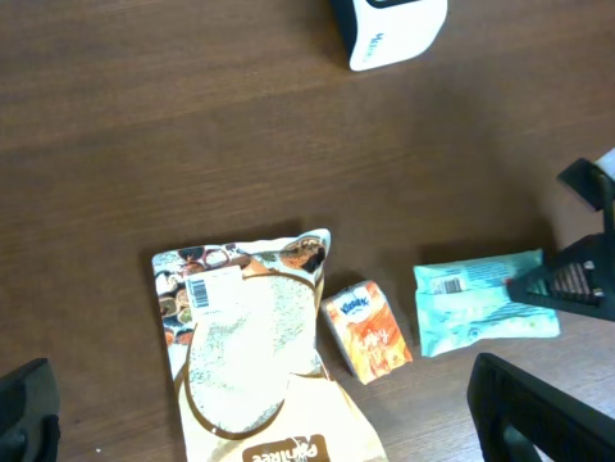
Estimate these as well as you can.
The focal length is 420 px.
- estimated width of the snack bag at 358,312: 5.3 cm.
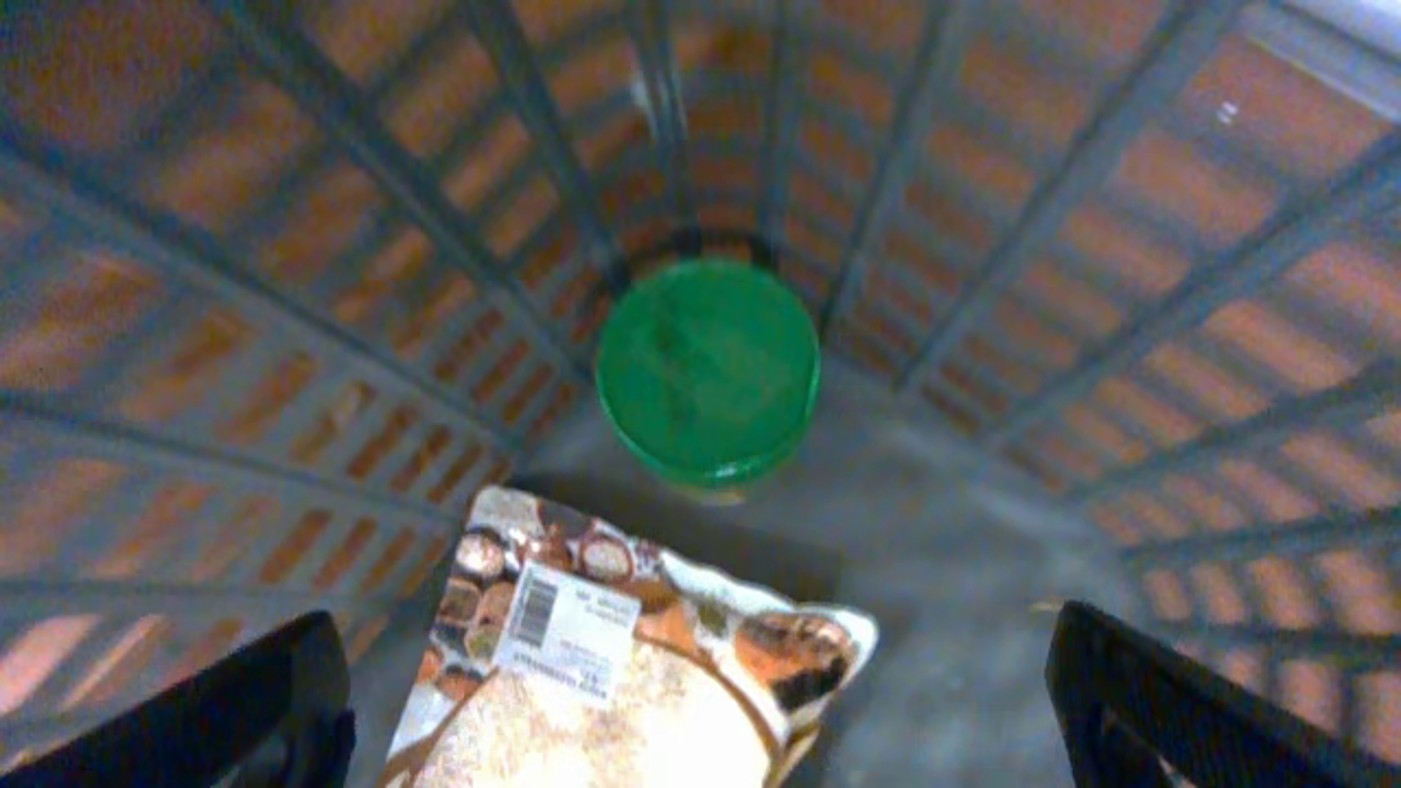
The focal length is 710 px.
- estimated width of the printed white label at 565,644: 4.8 cm.
